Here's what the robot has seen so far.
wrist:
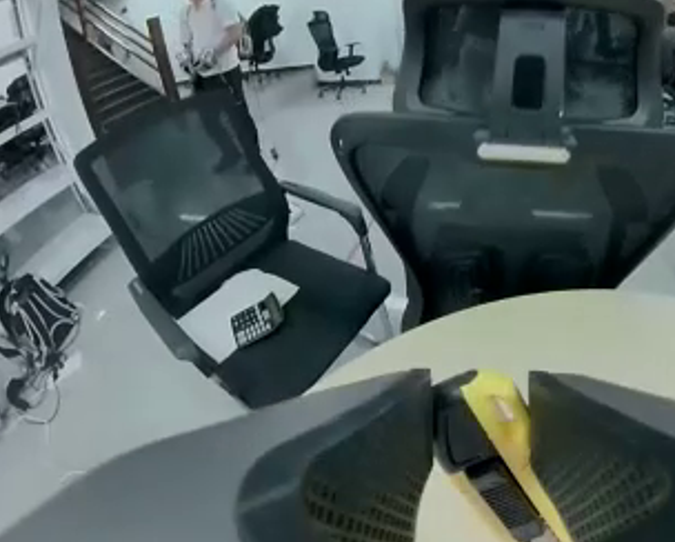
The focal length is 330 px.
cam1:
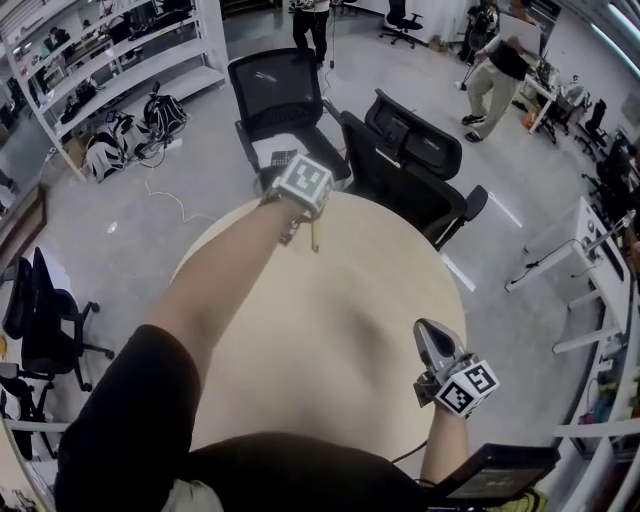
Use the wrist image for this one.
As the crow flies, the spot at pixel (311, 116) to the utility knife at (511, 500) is 432.7 cm.
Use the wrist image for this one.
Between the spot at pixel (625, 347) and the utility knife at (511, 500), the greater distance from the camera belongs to the spot at pixel (625, 347).
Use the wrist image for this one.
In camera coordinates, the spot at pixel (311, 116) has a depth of 395.2 cm.
